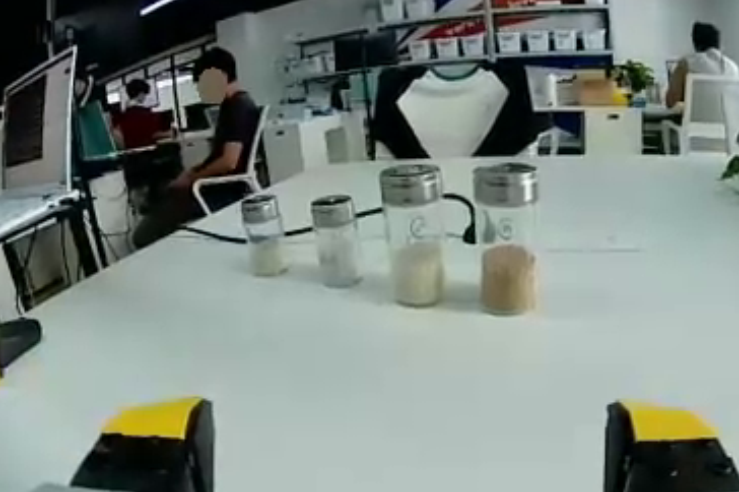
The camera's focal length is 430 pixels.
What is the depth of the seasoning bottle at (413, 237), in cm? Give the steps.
Physical size ~ 13.0 cm
Opposite edges: (410, 165), (416, 305)
Size in pixels = sqrt((416 - 410)**2 + (305 - 165)**2) = 140 px
Depth = focal length * physical size / size in pixels = 430 * 13.0 / 140 = 39.9 cm
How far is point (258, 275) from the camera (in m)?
0.50
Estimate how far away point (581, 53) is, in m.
4.45
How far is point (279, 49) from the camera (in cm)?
586.6
